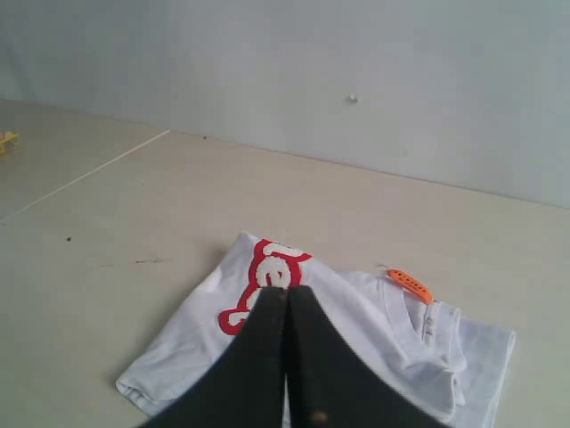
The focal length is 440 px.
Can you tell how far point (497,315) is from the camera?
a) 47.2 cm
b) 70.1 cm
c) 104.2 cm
a) 47.2 cm
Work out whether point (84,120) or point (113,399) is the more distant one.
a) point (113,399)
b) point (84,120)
b) point (84,120)
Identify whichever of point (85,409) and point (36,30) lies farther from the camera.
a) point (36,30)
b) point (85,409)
a) point (36,30)
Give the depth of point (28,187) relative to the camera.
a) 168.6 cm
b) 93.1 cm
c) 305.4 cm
b) 93.1 cm
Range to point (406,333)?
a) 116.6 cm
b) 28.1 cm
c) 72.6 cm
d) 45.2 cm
d) 45.2 cm
